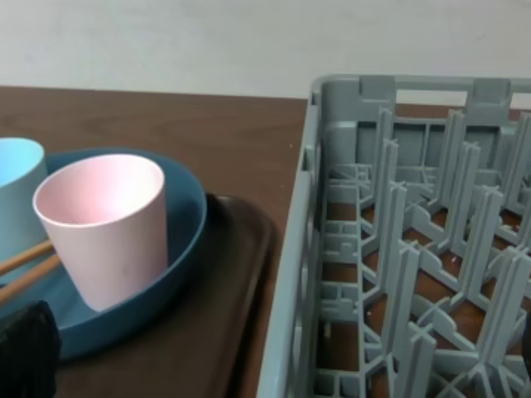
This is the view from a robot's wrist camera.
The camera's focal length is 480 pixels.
Q1. If an object sitting exactly at the photo's centre swapped places with the pinkish-white cup located at (101, 197), which way would the pinkish-white cup located at (101, 197) move, right or left? Answer in JSON.
A1. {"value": "right"}

Q2. The pinkish-white cup located at (101, 197) lands on which side, left or right, if the image is flipped top-to-bottom? Answer in JSON.
A2. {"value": "left"}

